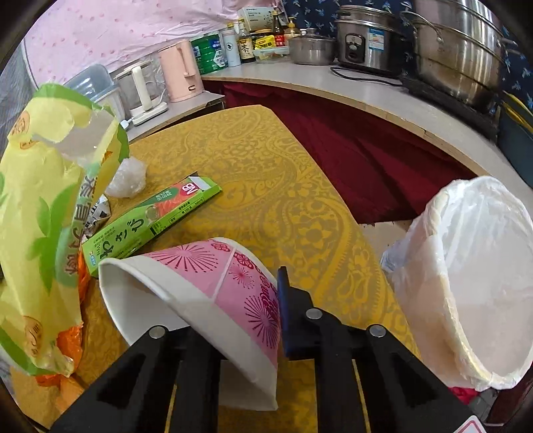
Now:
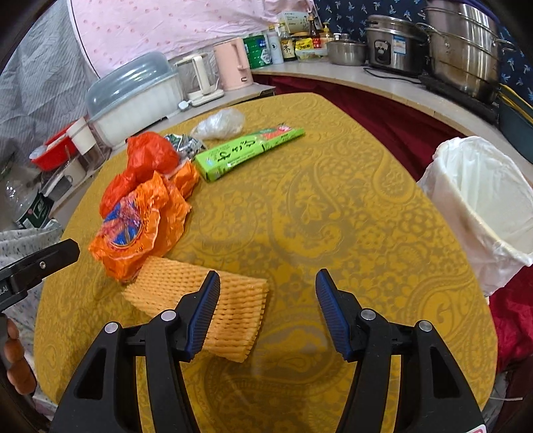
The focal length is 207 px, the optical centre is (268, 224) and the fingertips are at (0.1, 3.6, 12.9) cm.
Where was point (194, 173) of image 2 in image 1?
[83, 269]
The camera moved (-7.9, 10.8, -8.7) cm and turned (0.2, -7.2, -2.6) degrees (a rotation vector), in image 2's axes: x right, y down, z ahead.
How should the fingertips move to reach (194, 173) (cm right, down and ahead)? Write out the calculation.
In image 1: (83, 269)
Lens distortion: too large to triangulate
Estimated depth ≈ 25.9 cm
Right of the camera ≈ -9.9 cm
Down from the camera ≈ -6.8 cm
Offset = (right, down, depth) - fingertips = (-9.9, -6.8, 25.9) - (0.1, 3.6, 12.9) = (-10.0, -10.4, 13.0) cm
Between the fingers? no
